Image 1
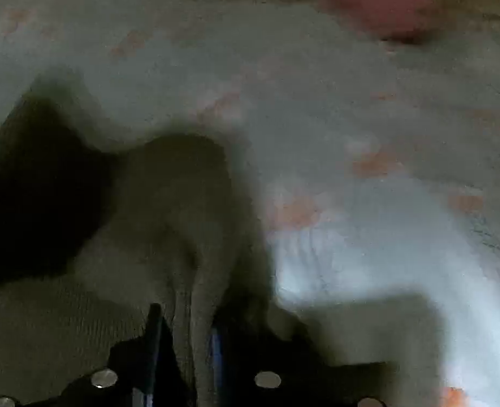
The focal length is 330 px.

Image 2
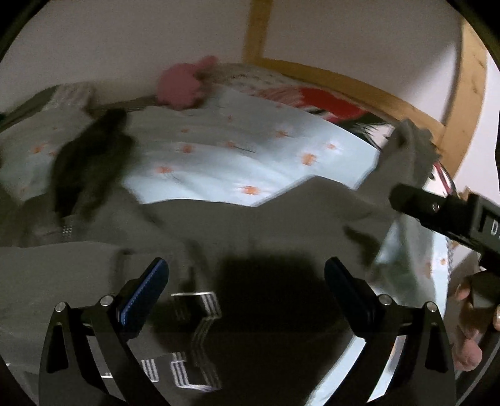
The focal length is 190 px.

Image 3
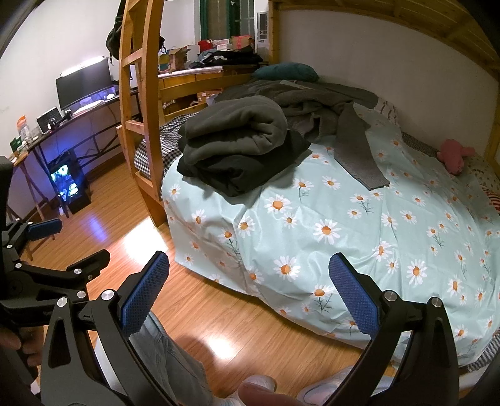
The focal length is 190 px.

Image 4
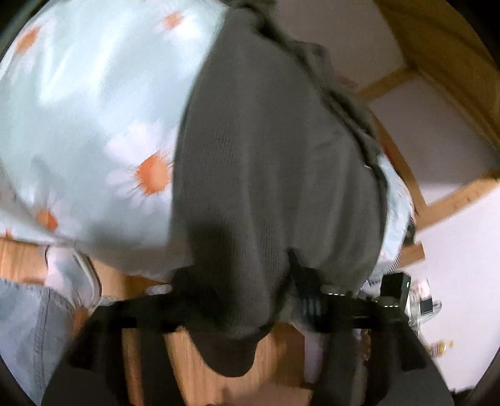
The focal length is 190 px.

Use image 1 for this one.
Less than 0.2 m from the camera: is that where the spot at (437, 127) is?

Nope

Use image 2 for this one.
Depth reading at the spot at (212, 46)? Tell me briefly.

It's 0.767 m away.

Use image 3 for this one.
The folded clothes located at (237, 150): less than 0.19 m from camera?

Nope

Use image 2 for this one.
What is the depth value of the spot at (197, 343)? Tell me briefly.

Its depth is about 0.120 m.

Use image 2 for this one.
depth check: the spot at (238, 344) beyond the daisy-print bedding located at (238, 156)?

Nope

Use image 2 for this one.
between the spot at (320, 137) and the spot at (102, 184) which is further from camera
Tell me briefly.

The more distant is the spot at (320, 137).

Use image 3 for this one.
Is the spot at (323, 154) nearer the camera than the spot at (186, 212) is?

Nope

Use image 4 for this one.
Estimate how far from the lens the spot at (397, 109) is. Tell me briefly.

Depth: 0.958 m.

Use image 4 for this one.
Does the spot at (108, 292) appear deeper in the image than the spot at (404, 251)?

Nope

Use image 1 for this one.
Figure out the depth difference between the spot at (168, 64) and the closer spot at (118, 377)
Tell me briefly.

About 0.216 m.

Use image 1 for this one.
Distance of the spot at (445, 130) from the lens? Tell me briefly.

I'd say 0.267 m.

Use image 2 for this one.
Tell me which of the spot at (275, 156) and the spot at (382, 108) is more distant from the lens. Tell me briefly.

The farther one is the spot at (382, 108).

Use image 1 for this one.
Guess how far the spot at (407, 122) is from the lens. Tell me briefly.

Roughly 0.264 m.

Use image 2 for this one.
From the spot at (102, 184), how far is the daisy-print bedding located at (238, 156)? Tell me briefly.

roughly 0.254 m

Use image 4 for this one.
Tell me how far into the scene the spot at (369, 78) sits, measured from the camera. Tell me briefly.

About 1.060 m from the camera.

